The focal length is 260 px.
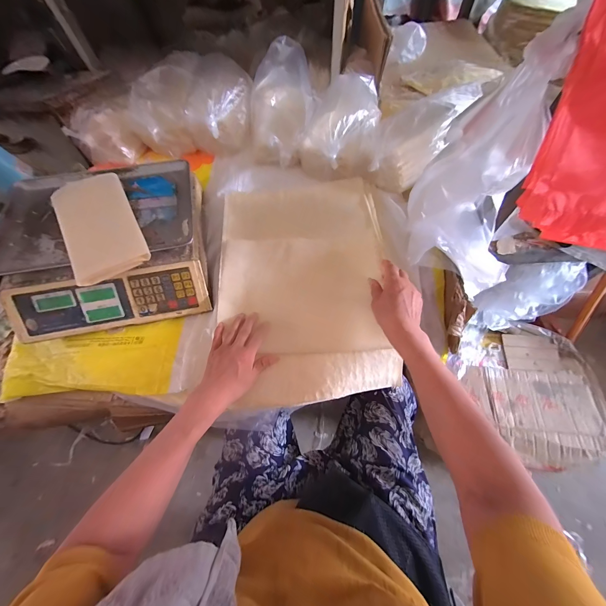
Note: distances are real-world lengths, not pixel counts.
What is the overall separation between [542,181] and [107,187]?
647mm

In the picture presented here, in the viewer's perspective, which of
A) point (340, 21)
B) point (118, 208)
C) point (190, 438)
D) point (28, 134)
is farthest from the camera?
point (28, 134)

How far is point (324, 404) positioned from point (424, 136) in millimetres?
802

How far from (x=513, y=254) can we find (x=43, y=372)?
939 millimetres

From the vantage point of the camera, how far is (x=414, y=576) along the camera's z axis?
1.034 ft

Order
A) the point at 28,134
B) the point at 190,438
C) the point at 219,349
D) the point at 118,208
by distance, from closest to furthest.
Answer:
the point at 190,438 < the point at 219,349 < the point at 118,208 < the point at 28,134

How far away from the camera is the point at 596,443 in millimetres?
685

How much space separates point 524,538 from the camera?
0.214 m

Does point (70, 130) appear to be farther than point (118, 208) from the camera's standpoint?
Yes

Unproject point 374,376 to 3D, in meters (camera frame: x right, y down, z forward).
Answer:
(0.125, 0.128, 0.452)

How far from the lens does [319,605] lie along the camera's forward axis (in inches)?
9.82

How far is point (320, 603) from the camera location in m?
0.251

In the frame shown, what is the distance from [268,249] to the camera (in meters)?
0.524

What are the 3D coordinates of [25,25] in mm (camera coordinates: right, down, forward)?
(-1100, -1100, 1029)

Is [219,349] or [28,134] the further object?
[28,134]

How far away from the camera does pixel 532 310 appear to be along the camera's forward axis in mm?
648

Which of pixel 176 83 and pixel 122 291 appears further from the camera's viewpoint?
pixel 176 83

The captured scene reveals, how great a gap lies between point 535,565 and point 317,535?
0.720 feet

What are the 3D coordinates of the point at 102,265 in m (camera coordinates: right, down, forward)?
(-0.303, -0.056, 0.392)

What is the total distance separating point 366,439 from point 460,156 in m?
0.472

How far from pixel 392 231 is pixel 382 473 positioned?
17.76 inches

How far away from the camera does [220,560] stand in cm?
25.7

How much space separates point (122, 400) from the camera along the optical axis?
49.8 centimetres
